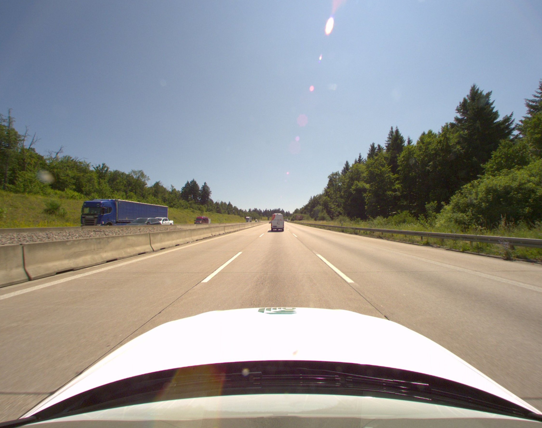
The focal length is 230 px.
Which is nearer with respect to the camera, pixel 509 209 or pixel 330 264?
pixel 330 264

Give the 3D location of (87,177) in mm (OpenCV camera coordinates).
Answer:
(-62824, -12216, 80666)

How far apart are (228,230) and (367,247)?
2251 cm

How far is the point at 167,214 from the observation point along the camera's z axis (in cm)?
4320

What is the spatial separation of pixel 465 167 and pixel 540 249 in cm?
4318

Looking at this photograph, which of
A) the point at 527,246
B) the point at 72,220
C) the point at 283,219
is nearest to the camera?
the point at 527,246

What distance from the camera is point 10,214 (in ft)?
96.0

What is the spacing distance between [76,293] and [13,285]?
237 centimetres

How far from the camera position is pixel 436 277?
6.05 meters

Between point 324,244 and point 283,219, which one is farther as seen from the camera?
point 283,219

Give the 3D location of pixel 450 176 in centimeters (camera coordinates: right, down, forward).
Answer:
(3663, -754, 4718)

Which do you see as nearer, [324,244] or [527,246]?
[527,246]

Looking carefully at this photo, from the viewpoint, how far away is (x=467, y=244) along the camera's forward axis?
11504 millimetres

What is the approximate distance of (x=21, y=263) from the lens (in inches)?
252

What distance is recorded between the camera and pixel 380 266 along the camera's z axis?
7.76 metres

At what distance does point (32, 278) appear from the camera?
6.45 meters

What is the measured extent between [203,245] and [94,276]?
867 centimetres

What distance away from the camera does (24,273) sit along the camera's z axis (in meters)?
6.36

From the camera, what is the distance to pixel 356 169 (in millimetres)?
73133

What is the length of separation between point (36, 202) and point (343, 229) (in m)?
45.8

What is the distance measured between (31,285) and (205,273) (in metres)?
4.11

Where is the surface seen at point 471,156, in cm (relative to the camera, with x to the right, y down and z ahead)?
(3965, -1113, 4568)

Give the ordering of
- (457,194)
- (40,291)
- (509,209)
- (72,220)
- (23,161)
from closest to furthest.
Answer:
(40,291), (509,209), (457,194), (72,220), (23,161)
